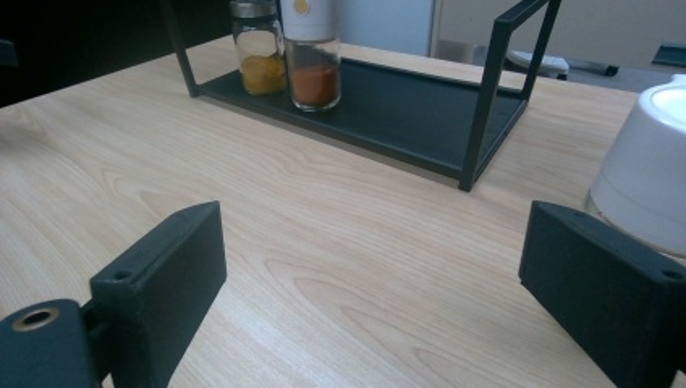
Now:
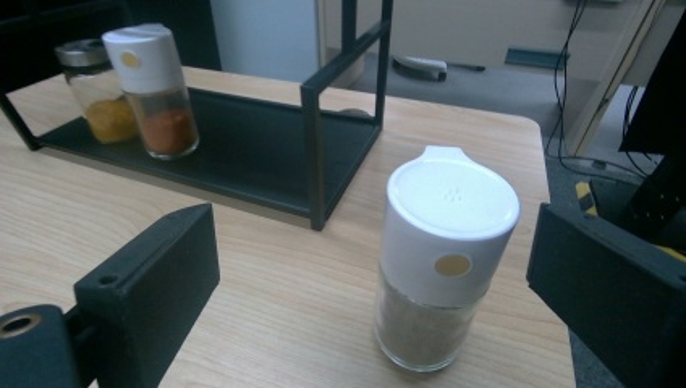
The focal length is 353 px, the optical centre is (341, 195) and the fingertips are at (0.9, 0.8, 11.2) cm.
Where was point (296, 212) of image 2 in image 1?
[444, 170]
